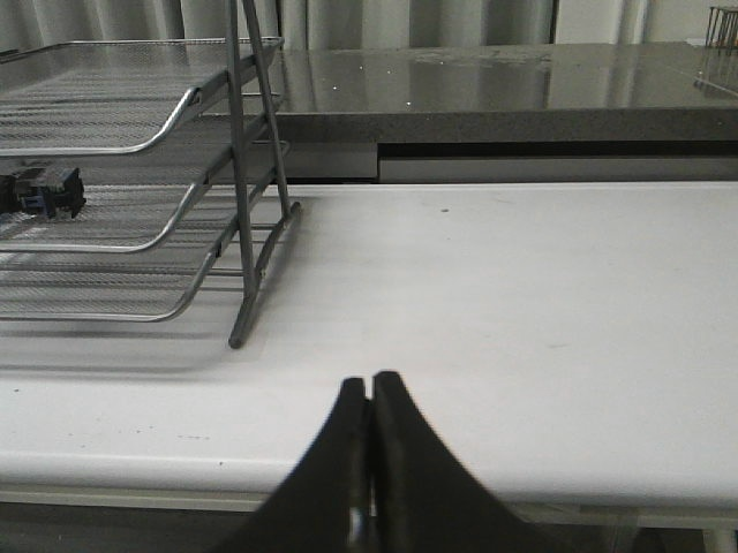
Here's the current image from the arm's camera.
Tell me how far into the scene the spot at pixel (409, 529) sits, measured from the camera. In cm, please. About 6.4 cm.
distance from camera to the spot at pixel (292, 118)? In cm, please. 71.7 cm, roughly.
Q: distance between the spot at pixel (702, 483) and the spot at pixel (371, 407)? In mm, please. Around 309 mm.
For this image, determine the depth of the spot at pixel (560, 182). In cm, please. I'd estimate 73.1 cm.
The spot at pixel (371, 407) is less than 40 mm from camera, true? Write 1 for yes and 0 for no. 0
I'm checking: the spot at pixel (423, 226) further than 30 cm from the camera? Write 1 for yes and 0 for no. 1
